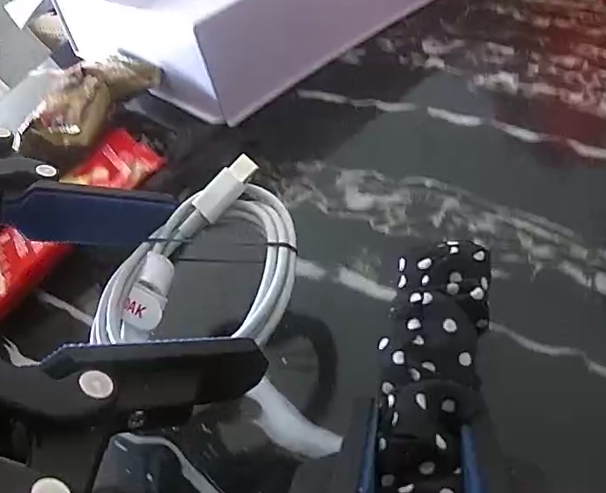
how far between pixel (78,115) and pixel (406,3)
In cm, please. 20.1
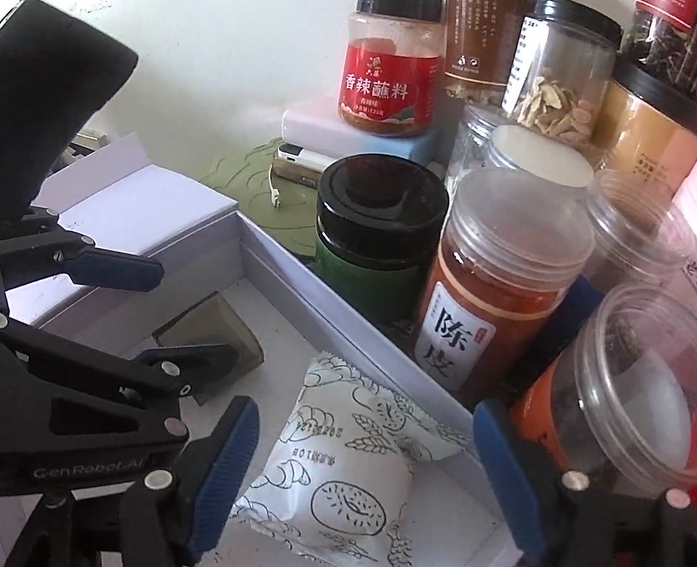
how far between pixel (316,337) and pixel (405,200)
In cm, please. 8.6
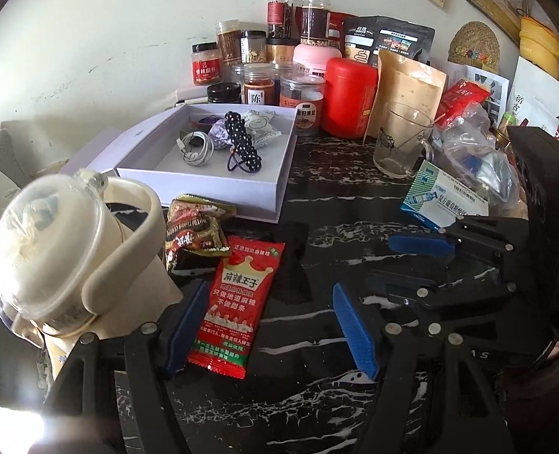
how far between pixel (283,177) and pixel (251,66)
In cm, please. 32.5
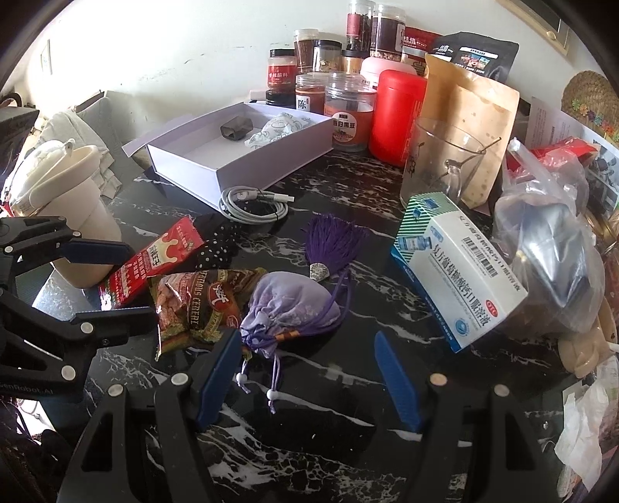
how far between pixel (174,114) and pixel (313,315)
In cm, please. 89.9
